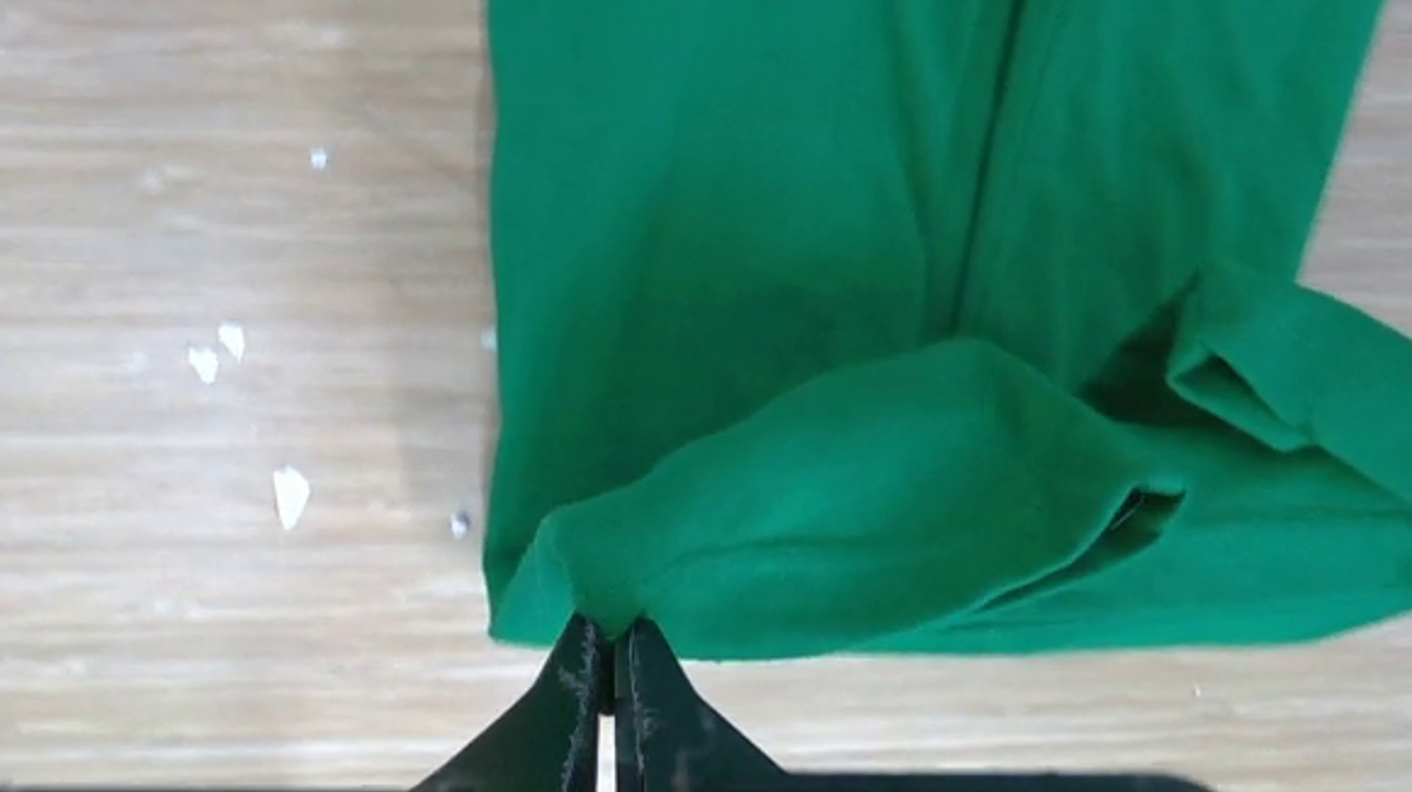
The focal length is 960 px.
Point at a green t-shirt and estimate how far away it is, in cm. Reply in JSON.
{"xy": [992, 215], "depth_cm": 24.6}
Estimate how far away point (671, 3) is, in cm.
22.0
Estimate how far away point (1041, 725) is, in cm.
32.1
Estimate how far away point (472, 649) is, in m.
0.288
